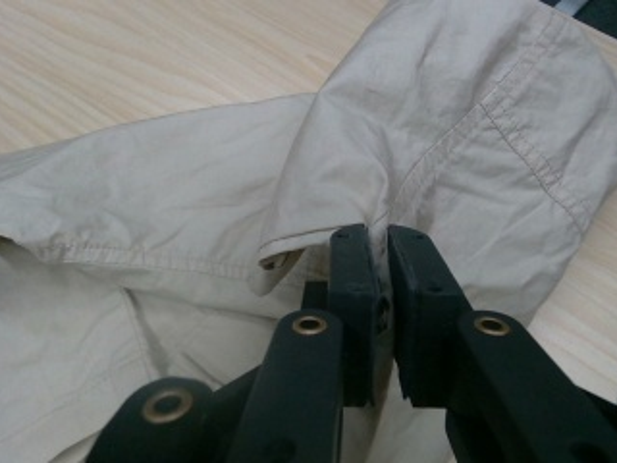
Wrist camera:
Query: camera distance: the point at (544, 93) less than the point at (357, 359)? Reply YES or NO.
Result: NO
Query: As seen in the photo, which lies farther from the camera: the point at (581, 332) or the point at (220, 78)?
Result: The point at (220, 78) is further away.
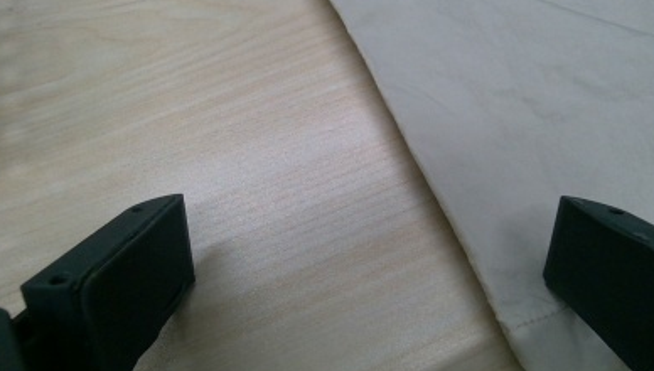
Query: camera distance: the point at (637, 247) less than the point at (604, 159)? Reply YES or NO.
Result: YES
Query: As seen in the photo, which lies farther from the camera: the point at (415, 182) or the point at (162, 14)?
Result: The point at (162, 14) is further away.
